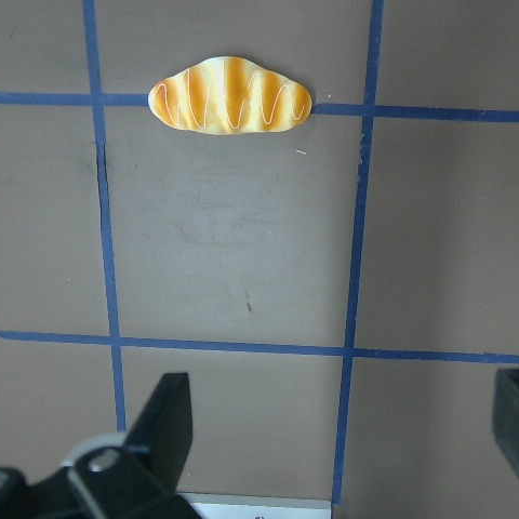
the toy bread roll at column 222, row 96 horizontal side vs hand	left
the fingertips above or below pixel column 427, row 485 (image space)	above
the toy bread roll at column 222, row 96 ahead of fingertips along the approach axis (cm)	27.2
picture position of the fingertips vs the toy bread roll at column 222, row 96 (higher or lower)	lower
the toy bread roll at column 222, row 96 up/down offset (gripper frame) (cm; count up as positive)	11.4
